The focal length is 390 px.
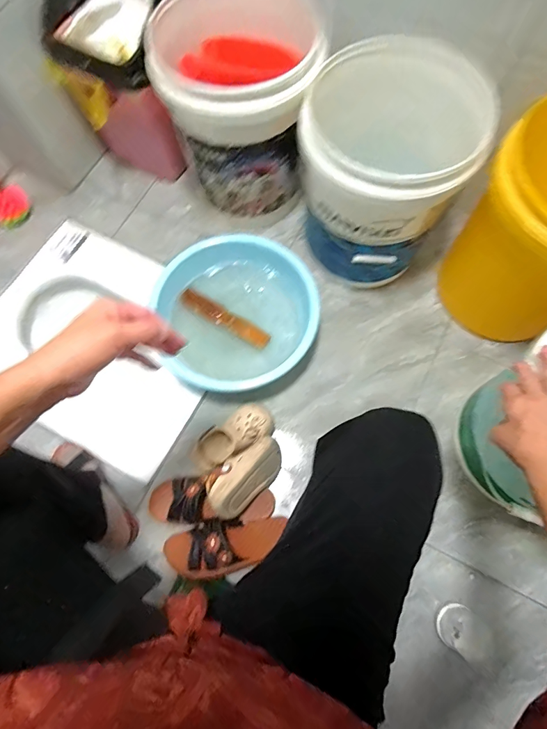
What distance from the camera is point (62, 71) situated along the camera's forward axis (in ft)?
2.59

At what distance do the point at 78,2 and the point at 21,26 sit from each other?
0.421 ft

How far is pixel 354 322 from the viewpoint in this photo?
866mm

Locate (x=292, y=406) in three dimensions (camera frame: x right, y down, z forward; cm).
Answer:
(4.0, 8.8, 81.4)

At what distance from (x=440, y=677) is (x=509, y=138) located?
0.86 meters

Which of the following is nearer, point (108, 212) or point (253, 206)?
point (253, 206)

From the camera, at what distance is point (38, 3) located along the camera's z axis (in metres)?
0.74

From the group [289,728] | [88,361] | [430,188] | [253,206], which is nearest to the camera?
[289,728]

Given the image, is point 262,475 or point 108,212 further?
point 108,212

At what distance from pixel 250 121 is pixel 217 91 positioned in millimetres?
75

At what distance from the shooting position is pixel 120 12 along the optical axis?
0.80 m

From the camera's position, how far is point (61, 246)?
37.62 inches

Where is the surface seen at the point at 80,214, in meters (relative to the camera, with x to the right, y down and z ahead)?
(-0.487, -0.378, 0.982)

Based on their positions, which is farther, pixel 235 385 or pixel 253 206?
pixel 253 206

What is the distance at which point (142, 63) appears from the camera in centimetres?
70.4

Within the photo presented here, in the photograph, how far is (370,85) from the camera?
68.8cm

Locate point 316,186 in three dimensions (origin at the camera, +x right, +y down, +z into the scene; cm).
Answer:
(7.5, -30.7, 67.0)

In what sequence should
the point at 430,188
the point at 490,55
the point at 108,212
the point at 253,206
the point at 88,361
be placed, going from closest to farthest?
the point at 88,361, the point at 430,188, the point at 490,55, the point at 253,206, the point at 108,212

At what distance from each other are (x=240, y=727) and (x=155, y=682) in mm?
64

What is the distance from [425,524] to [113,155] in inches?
43.72

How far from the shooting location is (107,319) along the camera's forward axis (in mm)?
333

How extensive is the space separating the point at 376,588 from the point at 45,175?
4.109 feet

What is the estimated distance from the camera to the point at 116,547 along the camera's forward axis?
0.70 meters
